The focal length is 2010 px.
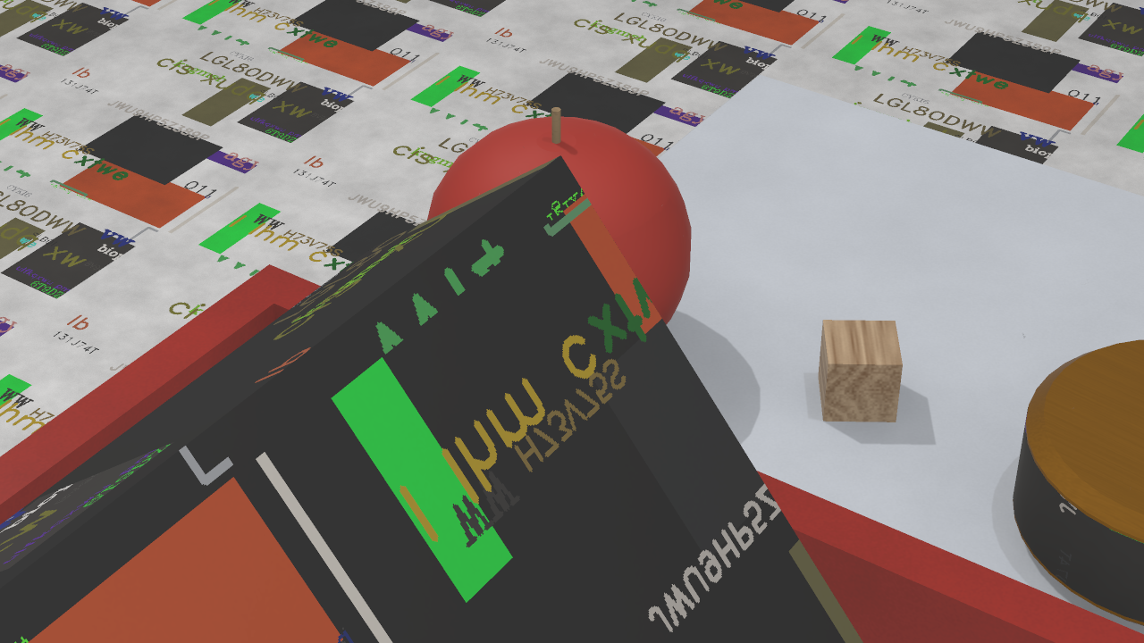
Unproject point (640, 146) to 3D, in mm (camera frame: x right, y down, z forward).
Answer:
(19, -50, 568)

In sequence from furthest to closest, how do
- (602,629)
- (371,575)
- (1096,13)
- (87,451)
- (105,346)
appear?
(1096,13) → (105,346) → (87,451) → (602,629) → (371,575)

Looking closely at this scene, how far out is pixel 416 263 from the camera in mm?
300

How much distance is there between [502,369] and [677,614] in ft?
0.16

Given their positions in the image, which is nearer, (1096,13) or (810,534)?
(810,534)

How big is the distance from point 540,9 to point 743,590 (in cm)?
199.6

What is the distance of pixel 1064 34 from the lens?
2224mm

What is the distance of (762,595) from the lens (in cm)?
32.5

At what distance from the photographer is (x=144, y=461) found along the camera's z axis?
0.27 meters

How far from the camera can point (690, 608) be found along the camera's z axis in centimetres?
31.4

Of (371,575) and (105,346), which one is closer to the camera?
(371,575)

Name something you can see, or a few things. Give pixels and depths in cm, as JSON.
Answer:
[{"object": "block", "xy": [860, 371], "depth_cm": 55.8}]

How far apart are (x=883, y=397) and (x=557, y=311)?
269mm

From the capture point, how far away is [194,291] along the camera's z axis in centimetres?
183.9

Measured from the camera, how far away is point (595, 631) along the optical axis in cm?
30.0

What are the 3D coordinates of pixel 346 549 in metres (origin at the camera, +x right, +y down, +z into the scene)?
(-0.031, 0.031, 0.275)

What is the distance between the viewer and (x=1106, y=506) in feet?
1.61

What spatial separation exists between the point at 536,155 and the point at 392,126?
5.051 feet
